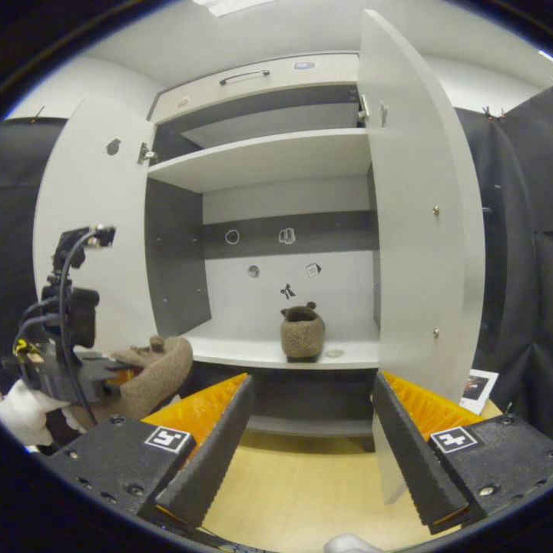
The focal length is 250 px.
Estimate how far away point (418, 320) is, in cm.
20.1
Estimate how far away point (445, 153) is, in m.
0.116
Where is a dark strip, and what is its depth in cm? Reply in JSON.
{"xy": [339, 231], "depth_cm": 64.3}
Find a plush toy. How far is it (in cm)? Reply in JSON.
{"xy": [301, 329], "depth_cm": 40.7}
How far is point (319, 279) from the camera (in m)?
0.669
